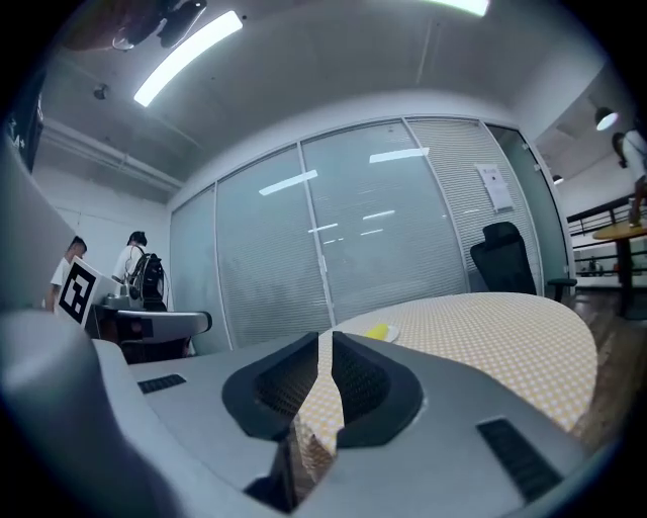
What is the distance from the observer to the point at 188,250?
58.72 inches

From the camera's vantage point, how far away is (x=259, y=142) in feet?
4.49

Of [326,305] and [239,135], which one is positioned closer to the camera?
[326,305]

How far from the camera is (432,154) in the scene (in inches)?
39.50

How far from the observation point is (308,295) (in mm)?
1151

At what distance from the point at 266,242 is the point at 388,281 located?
1.03 metres

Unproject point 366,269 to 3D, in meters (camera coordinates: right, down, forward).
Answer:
(0.307, 0.083, 1.075)

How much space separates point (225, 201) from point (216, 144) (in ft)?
3.36

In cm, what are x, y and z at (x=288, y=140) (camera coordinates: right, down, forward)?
(-35.5, -118.9, 129.2)

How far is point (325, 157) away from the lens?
1.21 meters

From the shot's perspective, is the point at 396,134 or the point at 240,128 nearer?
the point at 396,134

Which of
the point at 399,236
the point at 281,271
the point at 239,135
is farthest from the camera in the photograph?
the point at 239,135

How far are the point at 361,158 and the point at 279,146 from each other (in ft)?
2.70

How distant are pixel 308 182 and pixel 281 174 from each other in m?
0.30

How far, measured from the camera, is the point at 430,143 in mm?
1011

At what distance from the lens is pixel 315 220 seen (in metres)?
1.18

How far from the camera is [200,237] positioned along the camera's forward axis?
4.763 feet

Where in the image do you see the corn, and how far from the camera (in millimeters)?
(377, 331), 536 millimeters
